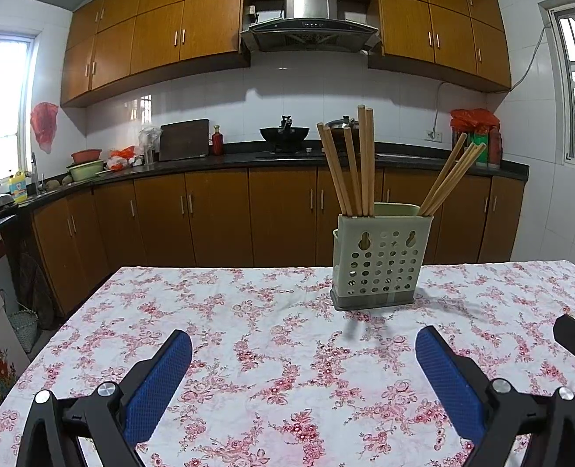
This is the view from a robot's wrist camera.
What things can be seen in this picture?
A table with a red and white floral cloth, a pale green holder with wooden sticks in it, brown cabinets, a black counter, a range hood, and a pan on the stove.
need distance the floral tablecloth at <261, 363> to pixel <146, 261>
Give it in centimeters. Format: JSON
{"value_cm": 165.0}
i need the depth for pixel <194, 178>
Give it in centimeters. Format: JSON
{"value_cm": 145.6}
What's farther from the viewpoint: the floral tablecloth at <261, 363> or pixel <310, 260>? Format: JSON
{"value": "pixel <310, 260>"}
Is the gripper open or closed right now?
It is open.
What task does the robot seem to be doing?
Possibly handling the wooden sticks in the holder.
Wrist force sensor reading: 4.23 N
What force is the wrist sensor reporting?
The wrist sensor is reporting a force of 4.23 N.
